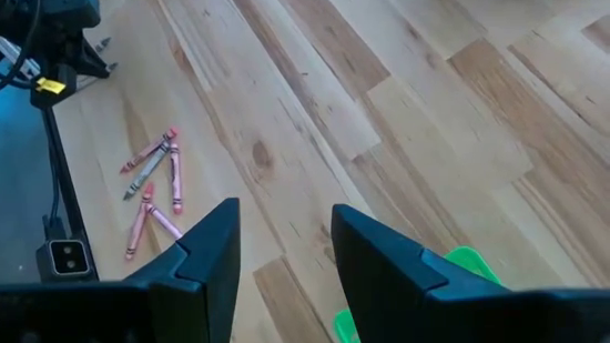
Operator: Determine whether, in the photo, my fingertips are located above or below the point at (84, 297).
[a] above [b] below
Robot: a
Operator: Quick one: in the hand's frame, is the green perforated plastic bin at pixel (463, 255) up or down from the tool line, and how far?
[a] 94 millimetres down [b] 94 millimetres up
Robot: a
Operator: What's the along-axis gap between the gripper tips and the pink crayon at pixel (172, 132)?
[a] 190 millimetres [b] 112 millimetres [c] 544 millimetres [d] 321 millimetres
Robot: d
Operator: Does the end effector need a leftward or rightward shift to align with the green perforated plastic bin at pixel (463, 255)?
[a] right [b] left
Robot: a
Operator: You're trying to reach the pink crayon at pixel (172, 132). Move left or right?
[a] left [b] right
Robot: a
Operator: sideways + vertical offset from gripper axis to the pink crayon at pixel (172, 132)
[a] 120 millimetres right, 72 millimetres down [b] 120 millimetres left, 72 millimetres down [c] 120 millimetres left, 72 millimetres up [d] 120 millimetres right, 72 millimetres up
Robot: b
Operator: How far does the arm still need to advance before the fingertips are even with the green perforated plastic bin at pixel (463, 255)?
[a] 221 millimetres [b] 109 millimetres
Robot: b
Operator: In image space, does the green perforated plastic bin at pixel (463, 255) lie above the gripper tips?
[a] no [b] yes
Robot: a
